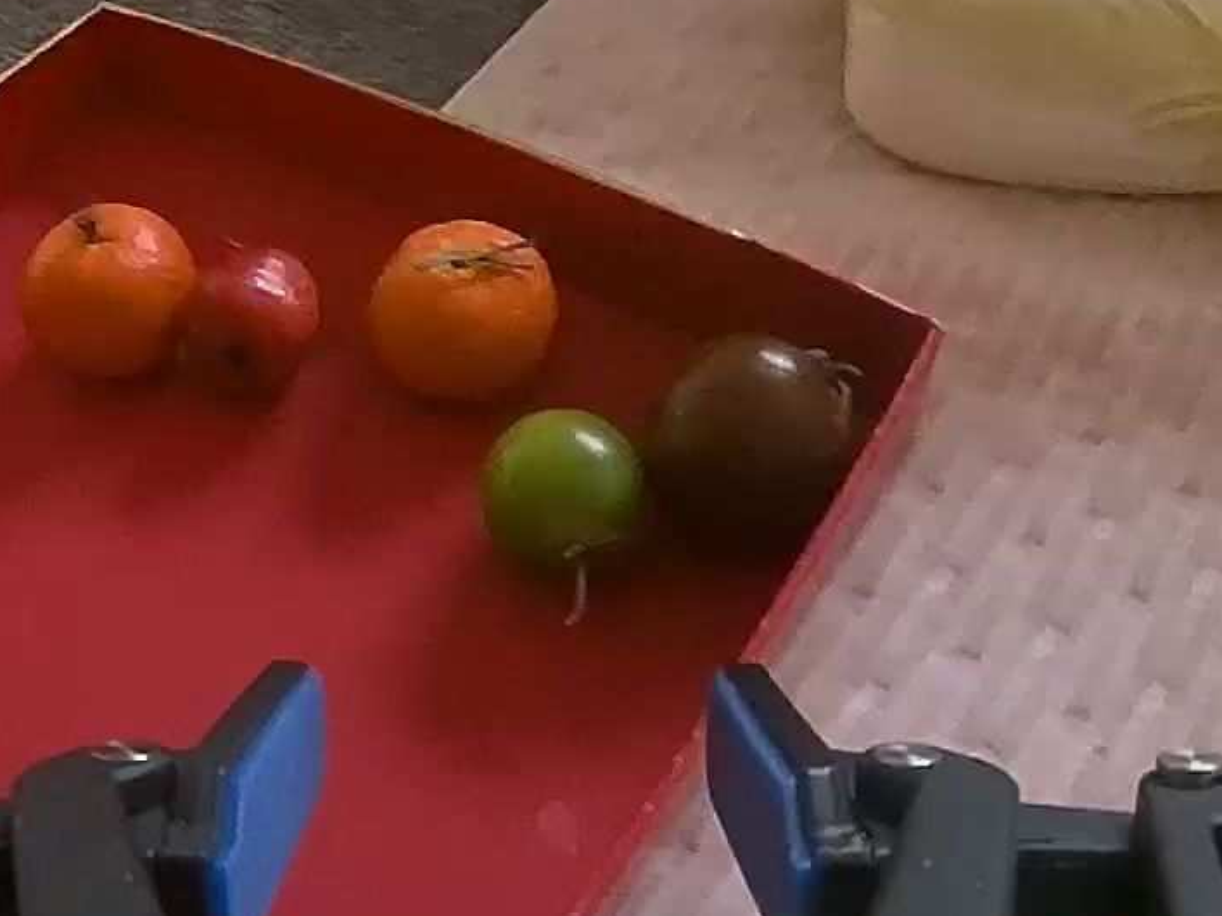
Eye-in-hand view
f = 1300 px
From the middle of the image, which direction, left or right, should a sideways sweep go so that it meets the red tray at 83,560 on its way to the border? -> left
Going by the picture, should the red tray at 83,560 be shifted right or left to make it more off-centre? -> left
